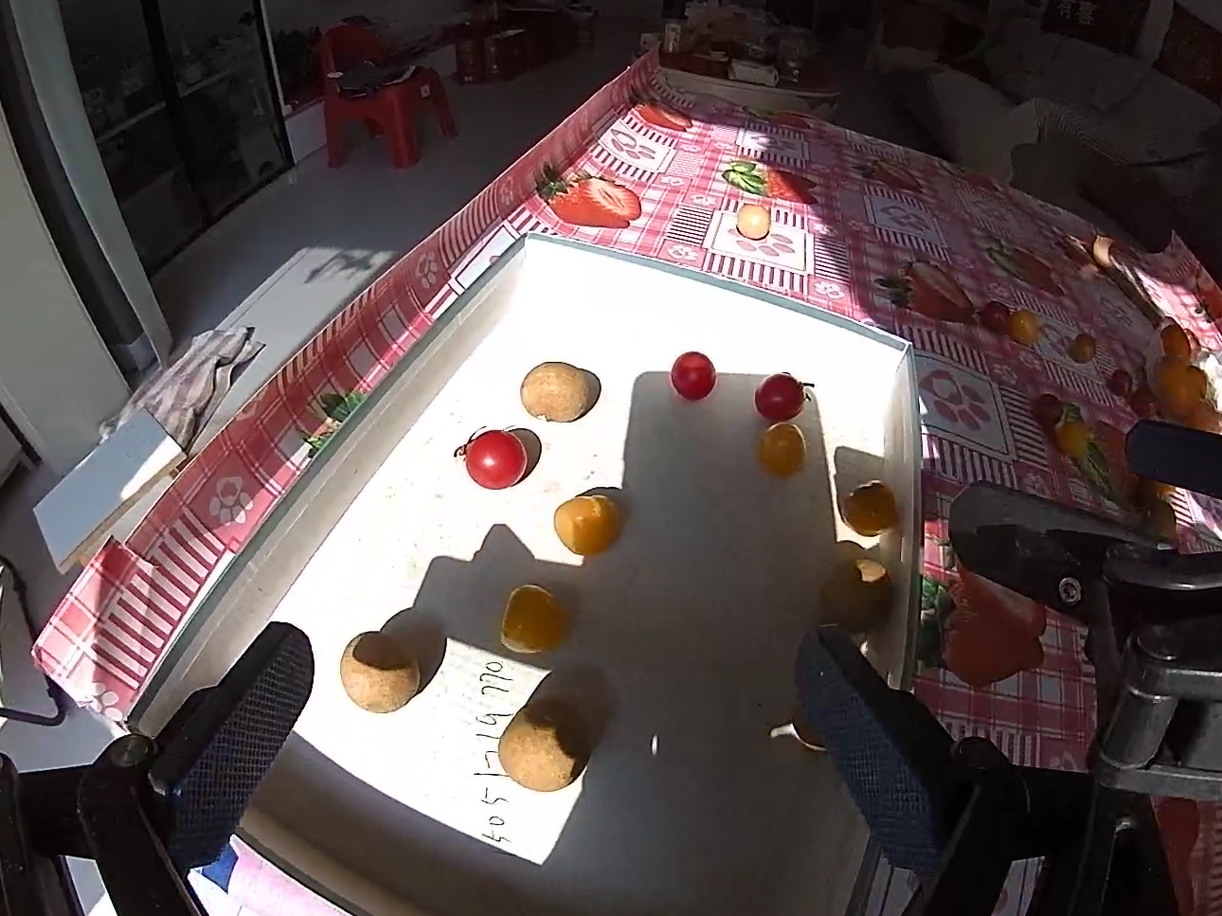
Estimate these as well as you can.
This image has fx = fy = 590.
### Which way, left or right in the image, would the small orange fruit at (x=585, y=523) be shoved if the brown round fruit at (x=381, y=673) were pushed straight into it?
right

### Rotate this picture by 180°. Which side is the brown round fruit at (x=381, y=673) on relative to the small orange fruit at (x=585, y=523), right or left?
right

